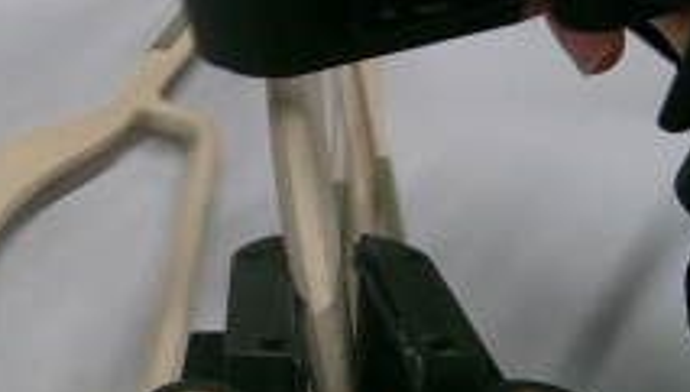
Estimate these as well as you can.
Q1. The point at [286, 11]: less than 4 centimeters from camera? Answer yes or no.
A1. No

Q2. The point at [396, 118]: less than 60 centimeters from camera? Answer yes or no.
A2. Yes

Q3. The point at [426, 282]: less than 4 centimeters from camera? Answer yes or no.
A3. No

Q4. The point at [147, 69]: less than 10 centimeters from camera? Answer yes or no.
A4. No

Q5. The point at [487, 159]: less than 40 centimeters from camera? Answer yes or no.
A5. Yes

Q6. The point at [396, 306]: less than 5 centimeters from camera? Answer yes or no.
A6. No

Q7. If I drew a straight line from the point at [426, 282] to the point at [396, 118], how long would it be?
A7. 19.9 centimeters

Q8. what depth is the point at [532, 273] at
A8. 26.5 centimeters

